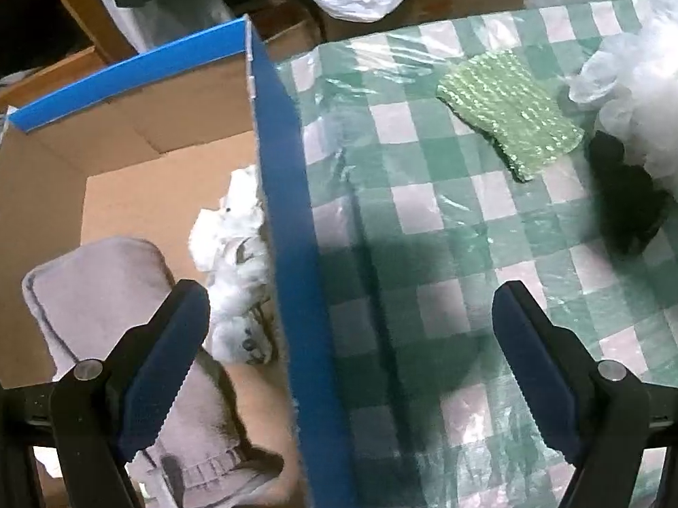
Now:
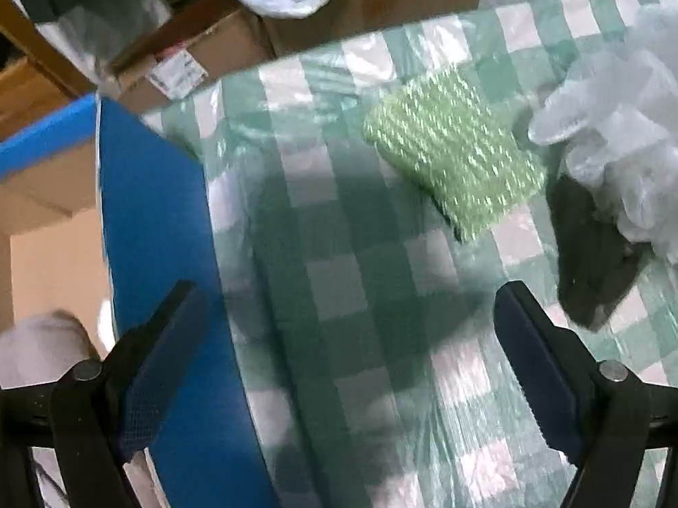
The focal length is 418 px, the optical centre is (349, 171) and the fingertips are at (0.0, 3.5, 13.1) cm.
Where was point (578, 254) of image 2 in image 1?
[613, 194]
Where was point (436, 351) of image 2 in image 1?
[500, 268]
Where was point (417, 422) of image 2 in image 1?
[486, 331]
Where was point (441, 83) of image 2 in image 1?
[499, 59]
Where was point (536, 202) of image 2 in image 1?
[577, 156]
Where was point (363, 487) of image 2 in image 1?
[437, 396]
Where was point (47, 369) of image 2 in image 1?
[125, 282]
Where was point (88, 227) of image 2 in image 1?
[178, 167]
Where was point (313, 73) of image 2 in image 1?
[396, 47]
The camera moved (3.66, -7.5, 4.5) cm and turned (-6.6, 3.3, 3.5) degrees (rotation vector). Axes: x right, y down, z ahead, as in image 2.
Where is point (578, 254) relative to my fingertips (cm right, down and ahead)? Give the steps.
Same point in image 1: (613, 194)
Lens distortion: too large to triangulate
Estimated depth ≈ 21.2 cm
Right of the camera ≈ 13.3 cm
Down from the camera ≈ 4.8 cm
Offset = (right, down, depth) - fingertips = (13.3, 4.8, 21.2) - (0.0, 3.5, 13.1) = (13.3, 1.3, 8.1) cm
Would closing now pinch that exact spot? no
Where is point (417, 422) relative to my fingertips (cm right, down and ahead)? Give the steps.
Same point in image 1: (486, 331)
Lens distortion: too large to triangulate
Estimated depth ≈ 20.2 cm
Right of the camera ≈ 3.9 cm
Down from the camera ≈ 14.2 cm
Offset = (right, down, depth) - fingertips = (3.9, 14.2, 20.2) - (0.0, 3.5, 13.1) = (3.9, 10.7, 7.1) cm
Would closing now pinch that exact spot? no
